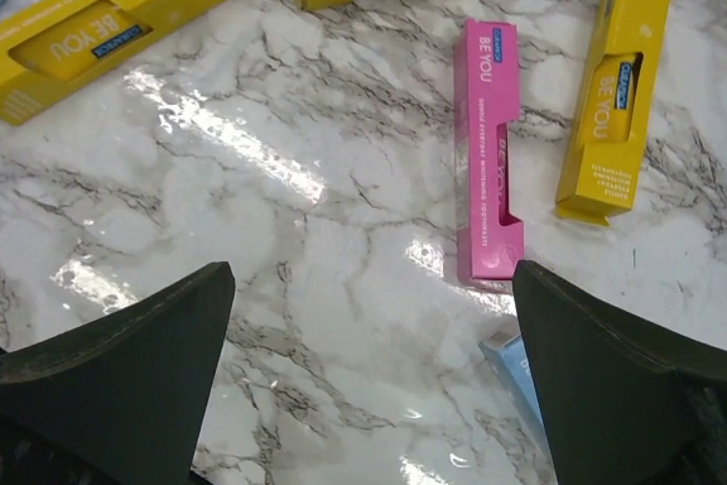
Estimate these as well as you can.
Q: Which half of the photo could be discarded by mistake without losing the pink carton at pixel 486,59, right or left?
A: Left.
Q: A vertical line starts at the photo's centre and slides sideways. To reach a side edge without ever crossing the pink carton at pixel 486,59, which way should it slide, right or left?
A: Left.
